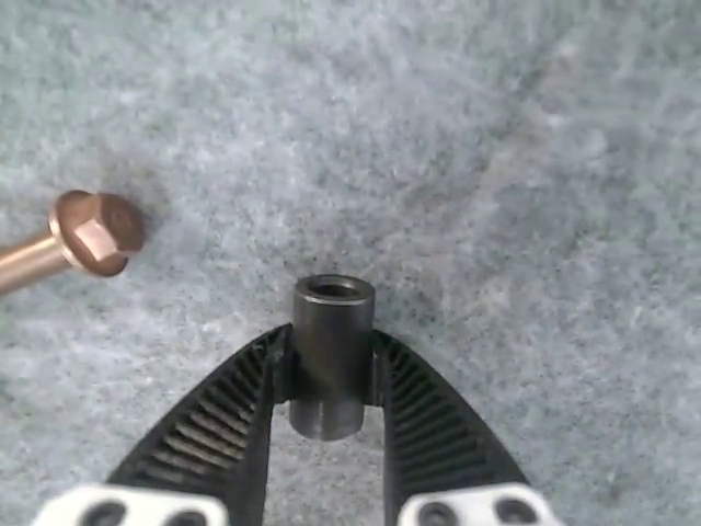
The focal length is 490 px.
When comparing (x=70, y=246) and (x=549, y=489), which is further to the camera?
(x=549, y=489)

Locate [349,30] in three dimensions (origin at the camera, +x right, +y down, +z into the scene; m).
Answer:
(-0.002, -0.050, 0.106)

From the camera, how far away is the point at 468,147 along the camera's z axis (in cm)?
11.3

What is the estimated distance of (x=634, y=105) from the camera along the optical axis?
110mm

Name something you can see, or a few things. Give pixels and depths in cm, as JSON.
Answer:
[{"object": "dark sleeve", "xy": [334, 297], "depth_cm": 10.7}]

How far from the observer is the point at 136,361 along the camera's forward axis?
128 millimetres

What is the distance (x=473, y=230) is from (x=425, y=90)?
1.34 inches

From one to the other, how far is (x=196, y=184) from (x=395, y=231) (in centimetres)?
4.8

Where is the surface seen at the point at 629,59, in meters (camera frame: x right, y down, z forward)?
(0.058, -0.044, 0.107)

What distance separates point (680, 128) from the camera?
11.1 cm

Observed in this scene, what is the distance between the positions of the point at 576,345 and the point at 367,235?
61mm

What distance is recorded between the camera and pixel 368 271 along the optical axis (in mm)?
121

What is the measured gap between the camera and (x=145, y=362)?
0.128 meters

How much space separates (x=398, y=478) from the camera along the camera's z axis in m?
0.082

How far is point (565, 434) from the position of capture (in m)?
0.135
